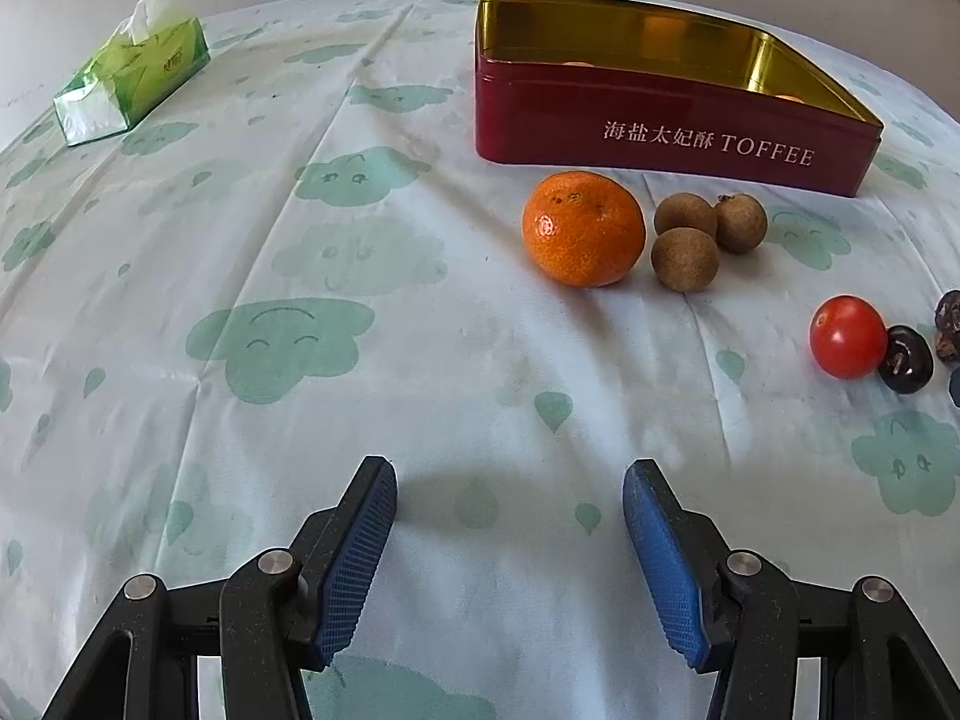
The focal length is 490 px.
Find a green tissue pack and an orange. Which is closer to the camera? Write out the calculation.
Green tissue pack: pixel (156, 50), depth ≈ 26.9 cm
Orange: pixel (581, 221), depth ≈ 14.9 cm
Compare the depths: 14.9 < 26.9
Answer: orange
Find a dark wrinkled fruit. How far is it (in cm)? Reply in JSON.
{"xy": [905, 371], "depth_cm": 13.6}
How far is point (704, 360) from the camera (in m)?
0.154
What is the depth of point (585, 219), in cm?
14.9
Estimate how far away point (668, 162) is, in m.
0.221
